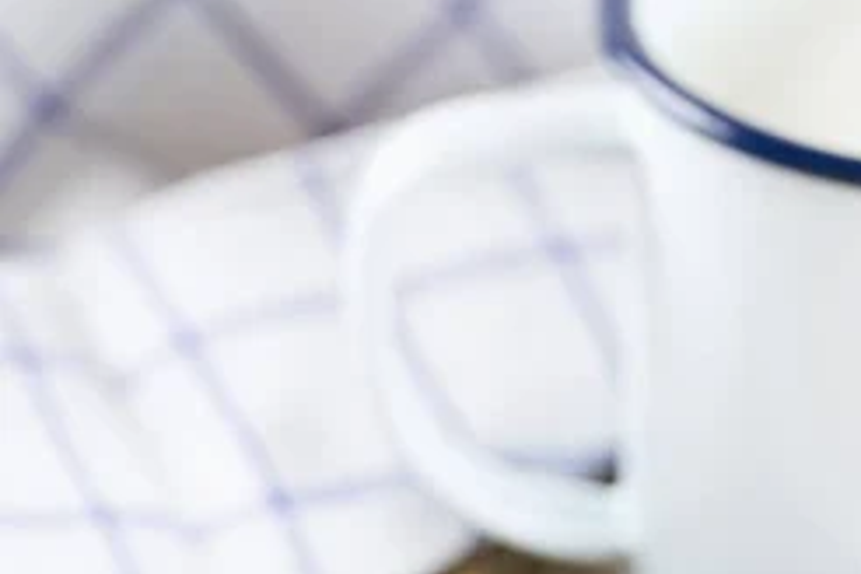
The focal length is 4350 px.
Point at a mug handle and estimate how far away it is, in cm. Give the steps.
Location: (372, 313)
Edge pixels: (460, 99), (502, 540)
Size in pixels = sqrt((502 - 460)^2 + (540 - 99)^2) = 443 px
Real size ≈ 4.9 cm
Distance = focal length * real size / size in pixels = 4350 * 4.9 / 443 = 48.1 cm
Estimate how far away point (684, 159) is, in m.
0.453
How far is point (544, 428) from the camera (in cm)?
52.2
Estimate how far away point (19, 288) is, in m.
0.518
